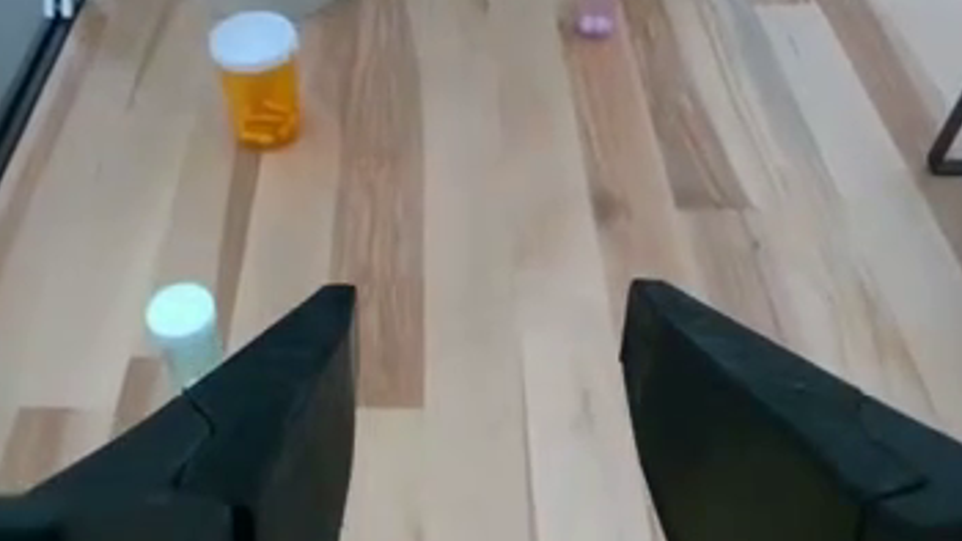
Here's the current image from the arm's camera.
From the wrist camera, does the small orange bottle show up left or right of the gripper?
Answer:
left
From the wrist camera, does the cap at 182,306 show up left or right of the gripper?
Answer:
left
Along the approach direction, how far is the small orange bottle past the fingertips? Answer in millimetres. Digits only.
Answer:
361
How far should I advance the hand so its fingertips are level with the cap at 182,306? Answer in millimetres. Digits only.
Answer:
211
